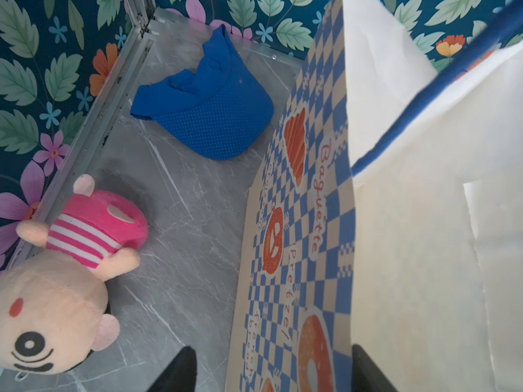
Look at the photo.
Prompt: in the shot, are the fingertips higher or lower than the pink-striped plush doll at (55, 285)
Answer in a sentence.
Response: In the shot, the fingertips appear lower than the pink-striped plush doll at (55, 285).

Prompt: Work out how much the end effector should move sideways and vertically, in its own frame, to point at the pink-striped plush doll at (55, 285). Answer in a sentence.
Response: Shift 198 millimeters left and 70 millimeters down.

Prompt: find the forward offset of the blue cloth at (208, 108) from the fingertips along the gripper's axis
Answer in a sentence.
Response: I'd say 327 millimeters.

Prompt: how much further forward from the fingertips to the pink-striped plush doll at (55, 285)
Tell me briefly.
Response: Looks like 122 millimeters.

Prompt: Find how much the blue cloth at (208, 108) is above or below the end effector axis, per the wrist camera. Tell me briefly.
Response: 53 millimeters up in the wrist view.

